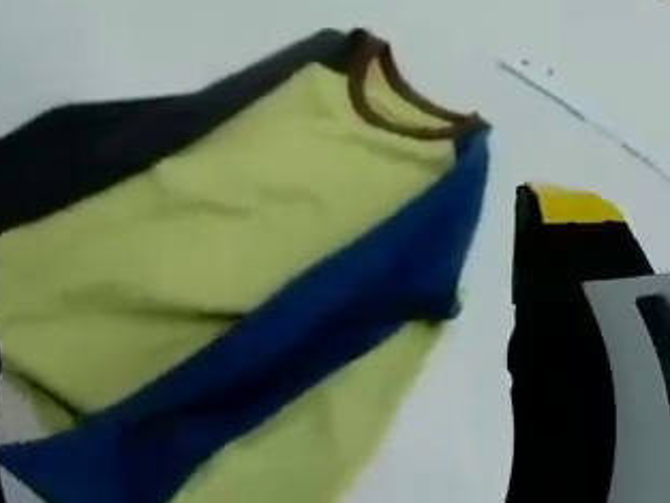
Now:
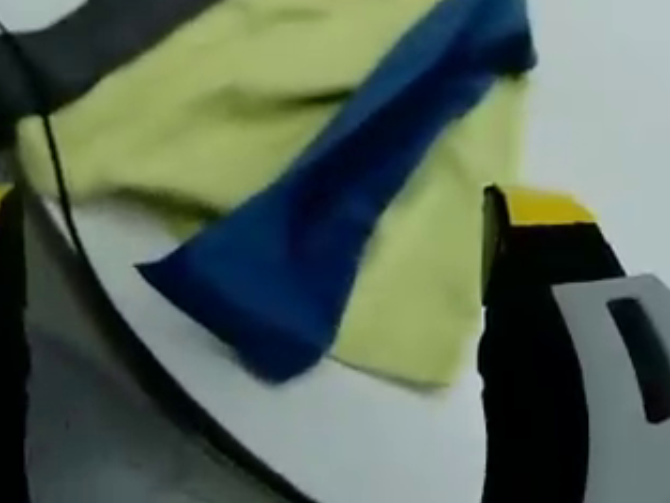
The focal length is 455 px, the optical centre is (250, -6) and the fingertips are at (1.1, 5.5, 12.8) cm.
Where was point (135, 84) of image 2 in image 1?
[31, 249]
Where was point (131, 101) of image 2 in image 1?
[25, 265]
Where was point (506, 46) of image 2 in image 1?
[430, 289]
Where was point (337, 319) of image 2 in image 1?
out of view
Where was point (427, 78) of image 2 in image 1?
[329, 317]
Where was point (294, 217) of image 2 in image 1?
[128, 443]
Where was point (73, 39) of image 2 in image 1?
out of view
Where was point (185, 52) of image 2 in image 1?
[84, 227]
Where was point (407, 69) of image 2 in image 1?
[312, 303]
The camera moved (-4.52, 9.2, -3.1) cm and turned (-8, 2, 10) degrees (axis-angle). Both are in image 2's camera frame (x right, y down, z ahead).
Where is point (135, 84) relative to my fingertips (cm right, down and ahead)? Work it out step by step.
Match in image 1: (31, 249)
Lens distortion: too large to triangulate
Depth ~ 27.6 cm
Right of the camera ~ -7.2 cm
Down from the camera ~ 5.7 cm
Offset = (right, down, depth) - fingertips = (-7.2, 5.7, 27.6) - (1.1, 5.5, 12.8) = (-8.3, 0.2, 14.8) cm
Between the fingers? no
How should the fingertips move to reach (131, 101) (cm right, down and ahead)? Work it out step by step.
Match in image 1: (25, 265)
Lens distortion: too large to triangulate
Depth ~ 26.6 cm
Right of the camera ~ -7.3 cm
Down from the camera ~ 6.6 cm
Offset = (right, down, depth) - fingertips = (-7.3, 6.6, 26.6) - (1.1, 5.5, 12.8) = (-8.4, 1.1, 13.8) cm
Between the fingers? no
